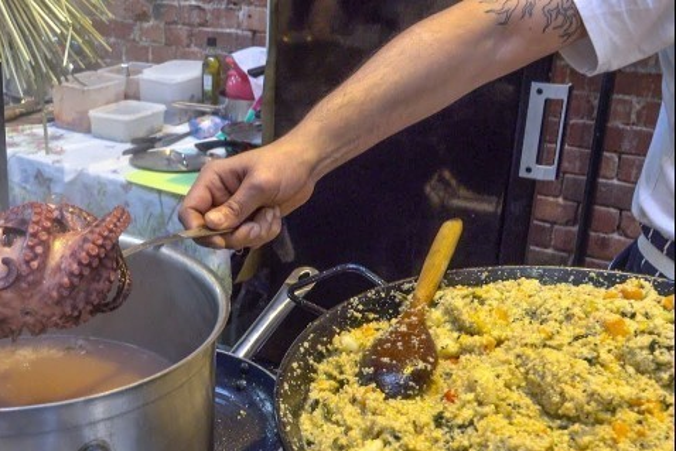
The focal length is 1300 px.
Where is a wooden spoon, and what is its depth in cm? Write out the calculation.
Pixel: (410, 330)
Opposite edges: (386, 395), (454, 219)
Size in the image = sqrt((454 - 386)**2 + (395 - 219)**2) = 189 px
Physical size ~ 21.5 cm
Depth = focal length * physical size / size in the image = 1300 * 21.5 / 189 = 147.9 cm
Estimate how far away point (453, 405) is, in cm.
139.9
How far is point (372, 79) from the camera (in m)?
1.68
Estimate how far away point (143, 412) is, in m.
1.26
